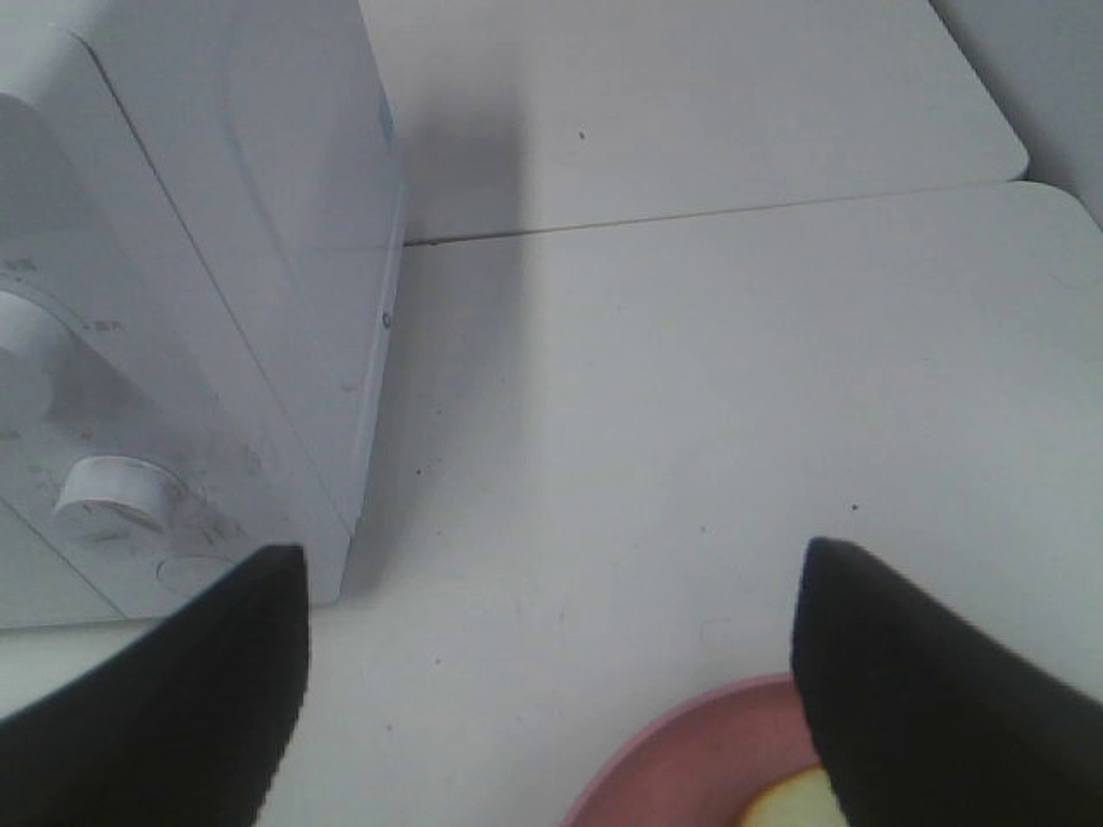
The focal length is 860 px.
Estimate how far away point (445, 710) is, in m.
0.348
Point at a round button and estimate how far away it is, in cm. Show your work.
Pixel: (37, 343)
Endpoints: (37, 305), (37, 419)
Span in the image = 419 − 305 = 114 px
Real span ≈ 3.3 cm
Distance = focal length × real span ÷ span in the image = 860 × 3.3 ÷ 114 = 24.9 cm
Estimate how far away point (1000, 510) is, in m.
0.387
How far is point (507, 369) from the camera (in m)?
0.473
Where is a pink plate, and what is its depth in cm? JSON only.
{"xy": [695, 767], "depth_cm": 30.8}
